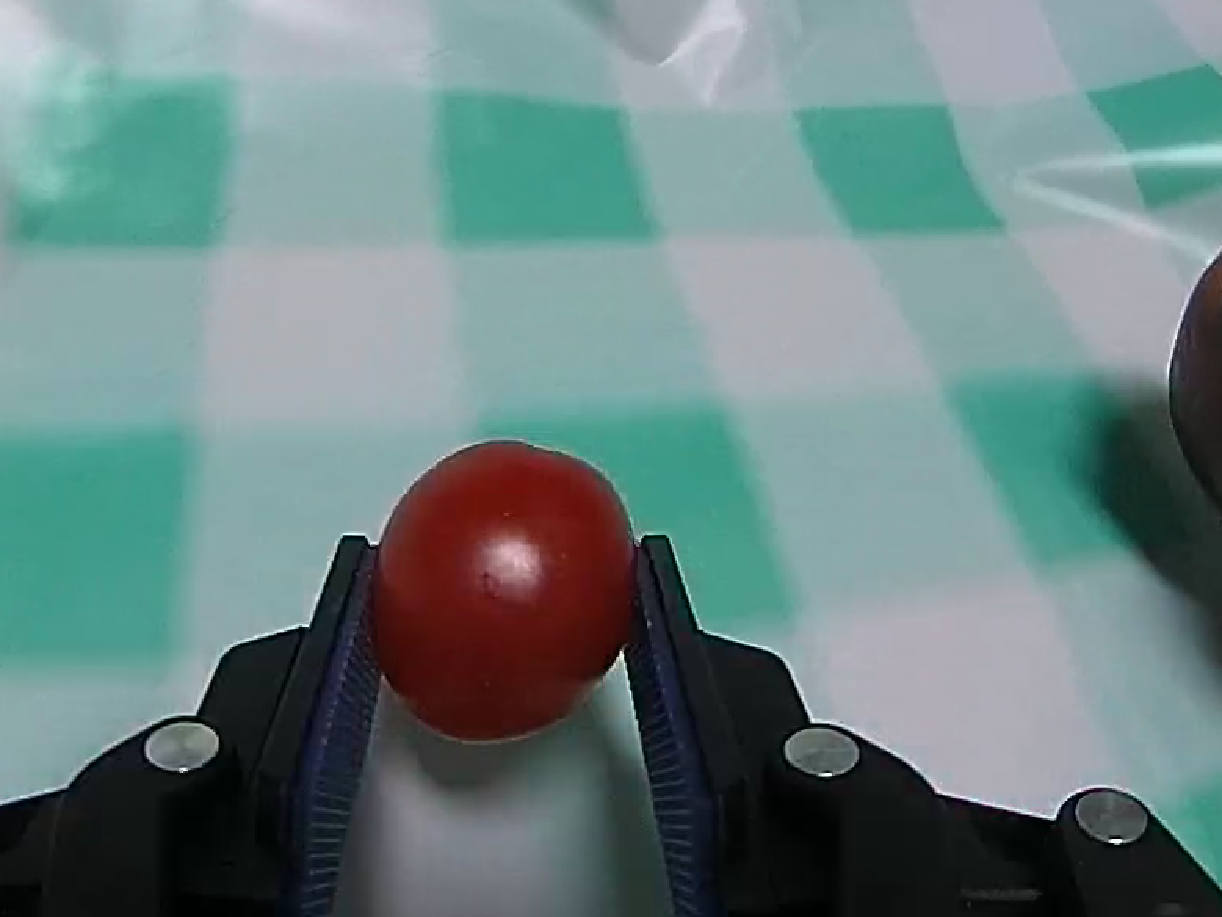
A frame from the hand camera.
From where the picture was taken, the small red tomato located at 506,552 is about 10.4 cm away.
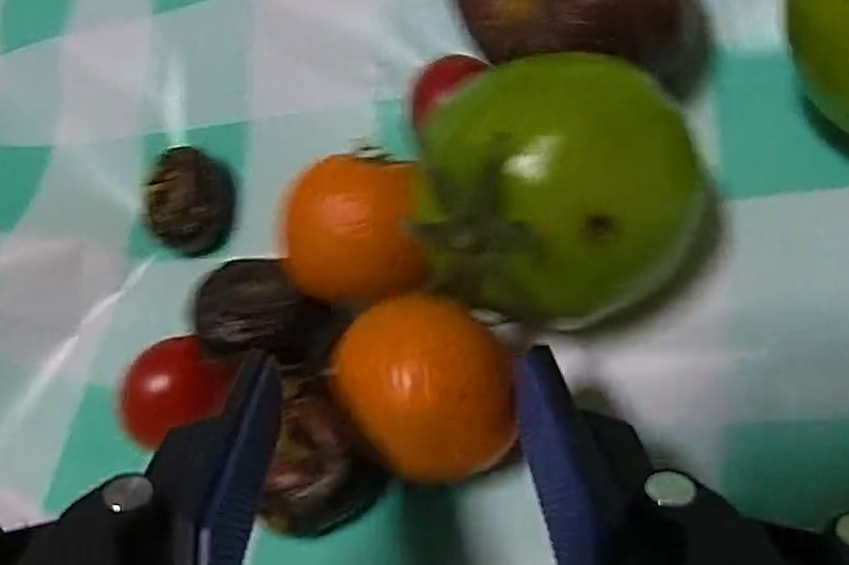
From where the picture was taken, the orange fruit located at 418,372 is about 11.9 cm away.
